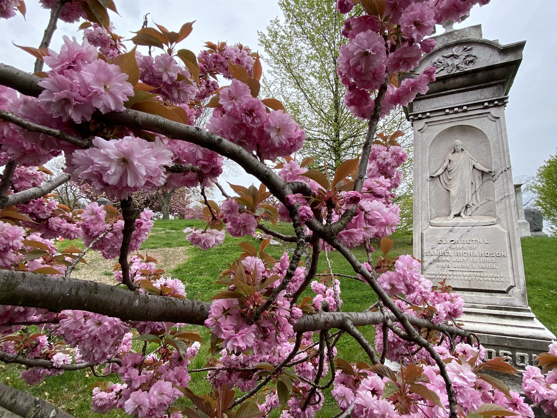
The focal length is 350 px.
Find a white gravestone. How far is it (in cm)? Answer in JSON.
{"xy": [472, 192], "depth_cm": 298.1}
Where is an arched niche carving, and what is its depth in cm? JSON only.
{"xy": [484, 180], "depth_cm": 298.6}
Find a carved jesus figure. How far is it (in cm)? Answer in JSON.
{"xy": [461, 180], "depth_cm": 303.1}
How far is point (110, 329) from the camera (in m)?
1.309
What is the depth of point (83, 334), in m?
1.316
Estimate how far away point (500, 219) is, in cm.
285.2
